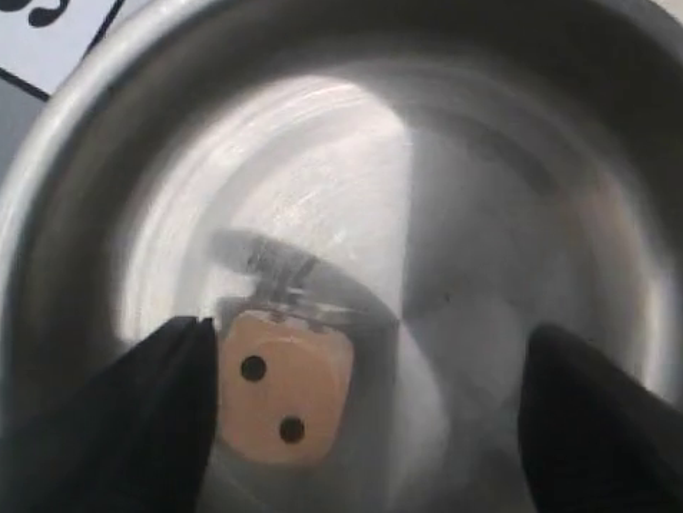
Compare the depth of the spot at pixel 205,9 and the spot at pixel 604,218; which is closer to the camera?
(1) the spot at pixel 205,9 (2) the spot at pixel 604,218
(1) the spot at pixel 205,9
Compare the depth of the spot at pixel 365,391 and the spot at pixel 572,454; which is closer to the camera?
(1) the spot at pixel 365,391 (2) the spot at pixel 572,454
(2) the spot at pixel 572,454
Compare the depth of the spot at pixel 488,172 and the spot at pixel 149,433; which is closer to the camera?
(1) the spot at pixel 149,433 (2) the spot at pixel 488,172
(1) the spot at pixel 149,433
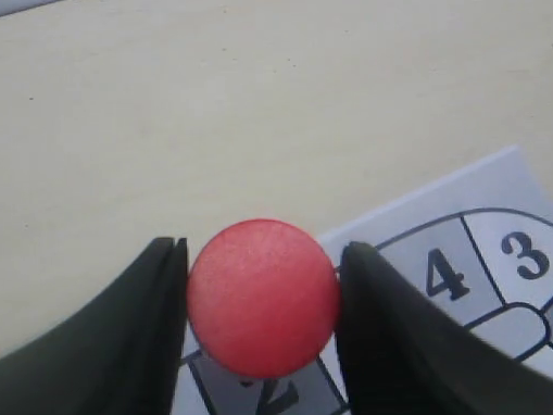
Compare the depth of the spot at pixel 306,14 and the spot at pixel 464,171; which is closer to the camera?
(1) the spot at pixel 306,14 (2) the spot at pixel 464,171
(2) the spot at pixel 464,171
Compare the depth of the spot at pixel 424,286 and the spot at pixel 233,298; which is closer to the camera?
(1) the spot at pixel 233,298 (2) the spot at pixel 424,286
(1) the spot at pixel 233,298
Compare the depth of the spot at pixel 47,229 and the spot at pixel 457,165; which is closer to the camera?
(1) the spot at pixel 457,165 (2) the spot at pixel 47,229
(2) the spot at pixel 47,229
